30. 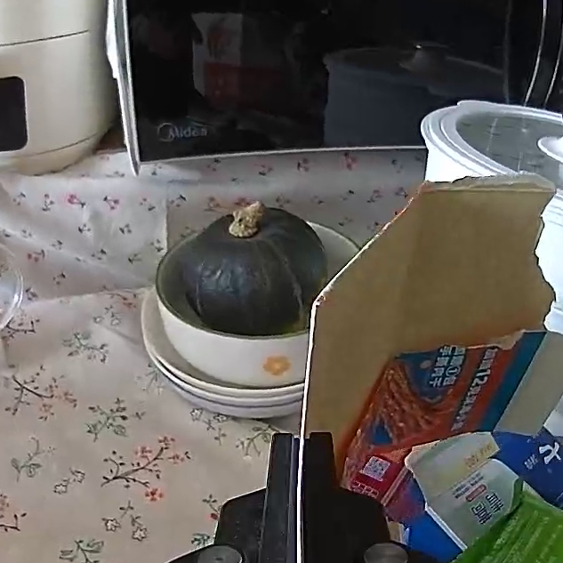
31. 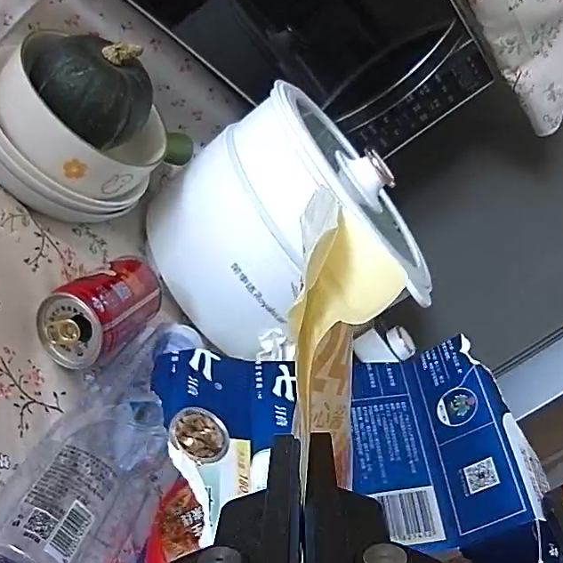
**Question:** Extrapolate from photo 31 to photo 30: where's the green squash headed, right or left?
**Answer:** right

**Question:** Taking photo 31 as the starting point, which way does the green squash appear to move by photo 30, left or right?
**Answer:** right

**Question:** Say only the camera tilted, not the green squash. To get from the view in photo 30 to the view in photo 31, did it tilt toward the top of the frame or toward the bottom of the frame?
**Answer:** toward the bottom of the frame

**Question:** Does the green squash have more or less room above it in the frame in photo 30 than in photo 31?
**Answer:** more

